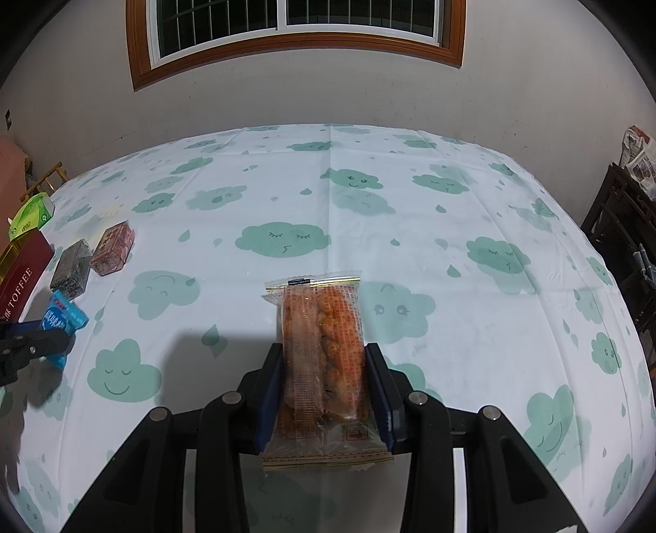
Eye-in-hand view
Of the spot at pixel (x=320, y=159) and the spot at pixel (x=375, y=495), the camera is closer to the spot at pixel (x=375, y=495).
In the real scene, the spot at pixel (x=172, y=274) and the spot at pixel (x=375, y=495) are separated by 19.0 cm, point to point.
Relative to the camera, the spot at pixel (x=132, y=404) sits at a depth of 10.2 cm.
The nearer to the camera, of the spot at pixel (x=218, y=267) and the spot at pixel (x=183, y=196), is the spot at pixel (x=218, y=267).
In this image, the depth of the spot at pixel (x=517, y=250) is roughly 18.5 cm.
The spot at pixel (x=172, y=274) has a depth from the camera of 16.6 cm.
